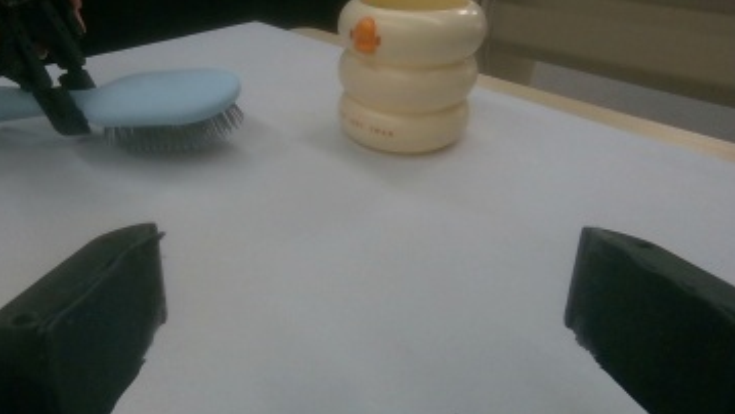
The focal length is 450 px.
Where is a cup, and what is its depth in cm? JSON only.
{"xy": [412, 66], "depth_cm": 29.0}
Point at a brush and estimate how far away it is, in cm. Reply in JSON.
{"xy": [146, 97], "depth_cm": 31.9}
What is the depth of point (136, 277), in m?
0.075
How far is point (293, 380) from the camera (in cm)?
18.0
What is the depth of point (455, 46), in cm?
28.5
